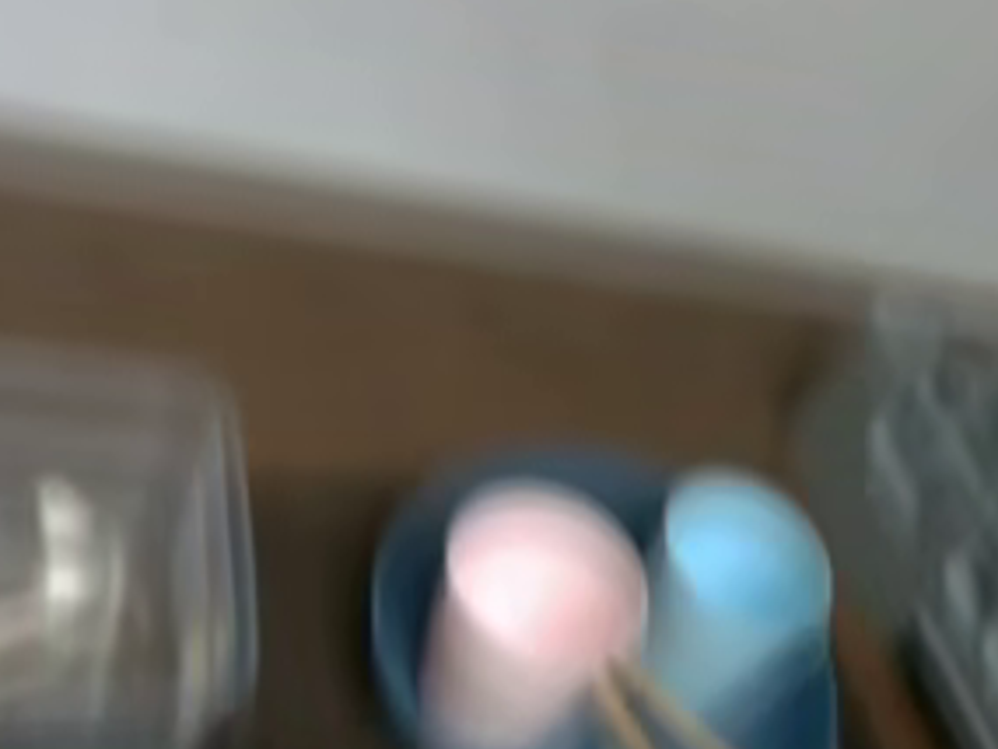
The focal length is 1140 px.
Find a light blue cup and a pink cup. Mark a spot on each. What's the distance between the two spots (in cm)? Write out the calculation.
Light blue cup: pixel (737, 561), depth ≈ 49.3 cm
Pink cup: pixel (544, 596), depth ≈ 42.9 cm
Difference in the image plane ≈ 7.8 cm
Depth difference = 49.3 - 42.9 = 6.4 cm
Distance = √(difference in the image plane² + depth difference²) = √(7.8² + 6.4²) = 10.1 cm
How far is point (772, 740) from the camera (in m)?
0.49
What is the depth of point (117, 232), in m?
0.59
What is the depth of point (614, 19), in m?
0.66
